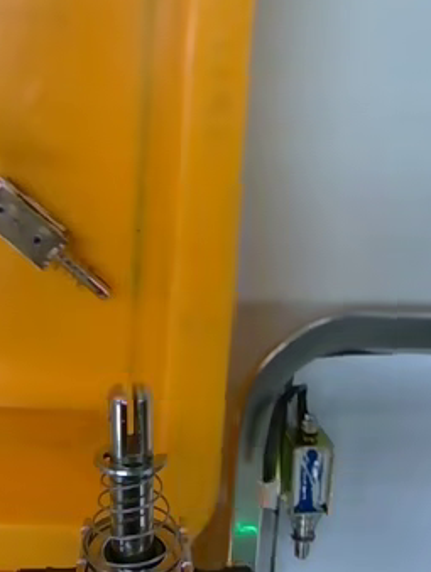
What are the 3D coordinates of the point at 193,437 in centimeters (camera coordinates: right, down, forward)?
(-0.6, 4.1, 17.9)

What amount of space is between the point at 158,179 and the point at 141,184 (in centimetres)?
2.6

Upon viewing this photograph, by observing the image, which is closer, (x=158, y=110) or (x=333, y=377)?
(x=158, y=110)

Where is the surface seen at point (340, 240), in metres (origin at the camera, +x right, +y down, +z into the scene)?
(0.044, -0.016, 0.243)

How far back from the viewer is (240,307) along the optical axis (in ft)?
0.796

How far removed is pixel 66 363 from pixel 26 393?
19mm

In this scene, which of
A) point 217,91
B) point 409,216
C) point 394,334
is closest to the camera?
point 217,91

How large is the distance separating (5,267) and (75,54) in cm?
7.5

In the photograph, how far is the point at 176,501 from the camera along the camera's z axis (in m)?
0.183

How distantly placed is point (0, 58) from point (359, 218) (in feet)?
0.440

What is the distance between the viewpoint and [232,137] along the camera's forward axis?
161 millimetres

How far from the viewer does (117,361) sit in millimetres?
239

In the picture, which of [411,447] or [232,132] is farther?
[411,447]

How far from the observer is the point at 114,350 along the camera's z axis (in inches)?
9.36

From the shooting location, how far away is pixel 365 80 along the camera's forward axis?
23.1 centimetres

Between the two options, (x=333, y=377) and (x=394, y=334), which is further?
(x=333, y=377)

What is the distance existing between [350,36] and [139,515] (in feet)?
0.611

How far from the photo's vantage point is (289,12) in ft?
0.728

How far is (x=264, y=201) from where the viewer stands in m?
0.235

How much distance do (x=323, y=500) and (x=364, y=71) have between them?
15.3 cm

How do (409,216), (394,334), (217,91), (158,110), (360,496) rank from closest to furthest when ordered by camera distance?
(217,91) < (158,110) < (394,334) < (409,216) < (360,496)

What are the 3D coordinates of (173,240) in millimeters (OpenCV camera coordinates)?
(-11, -11, 166)

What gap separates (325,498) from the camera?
250 millimetres
